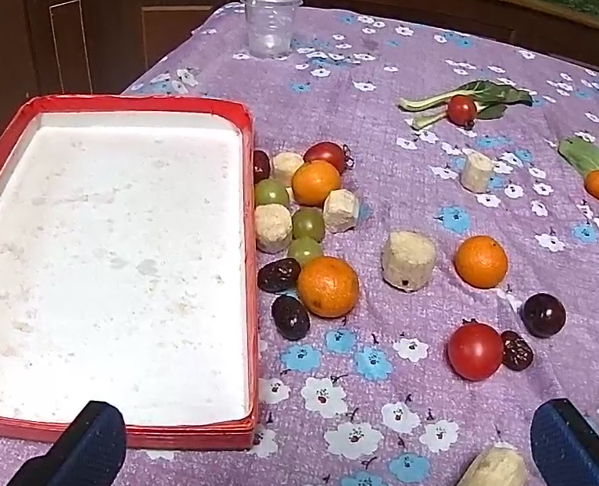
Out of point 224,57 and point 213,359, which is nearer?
point 213,359

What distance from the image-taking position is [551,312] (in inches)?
10.73

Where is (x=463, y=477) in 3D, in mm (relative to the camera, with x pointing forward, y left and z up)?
(197, -76, -109)

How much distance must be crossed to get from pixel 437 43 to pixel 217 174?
480mm

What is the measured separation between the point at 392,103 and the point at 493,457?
39.8 centimetres

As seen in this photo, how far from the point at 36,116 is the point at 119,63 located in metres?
1.220

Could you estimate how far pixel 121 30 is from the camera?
136.3cm

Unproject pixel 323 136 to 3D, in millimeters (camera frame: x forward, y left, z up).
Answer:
(439, -21, 99)

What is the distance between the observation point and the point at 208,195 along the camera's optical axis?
0.354 metres

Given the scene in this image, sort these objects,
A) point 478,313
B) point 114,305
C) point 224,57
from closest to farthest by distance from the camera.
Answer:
point 114,305 < point 478,313 < point 224,57

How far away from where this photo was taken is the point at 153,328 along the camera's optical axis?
0.865 feet

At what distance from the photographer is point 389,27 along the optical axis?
70.4 centimetres

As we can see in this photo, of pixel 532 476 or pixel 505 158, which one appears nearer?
pixel 532 476

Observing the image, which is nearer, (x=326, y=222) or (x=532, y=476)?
(x=532, y=476)

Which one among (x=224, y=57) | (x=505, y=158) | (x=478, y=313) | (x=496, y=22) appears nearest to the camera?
(x=478, y=313)

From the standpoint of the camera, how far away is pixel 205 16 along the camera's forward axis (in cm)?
132.8

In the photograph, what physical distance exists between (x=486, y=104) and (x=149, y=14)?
1188mm

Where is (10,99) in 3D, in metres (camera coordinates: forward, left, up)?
(1.357, 0.969, 0.485)

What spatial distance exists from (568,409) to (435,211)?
28.8 cm

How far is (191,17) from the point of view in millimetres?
1335

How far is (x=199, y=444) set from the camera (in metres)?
0.210

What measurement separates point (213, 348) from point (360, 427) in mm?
91

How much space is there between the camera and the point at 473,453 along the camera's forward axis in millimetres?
223
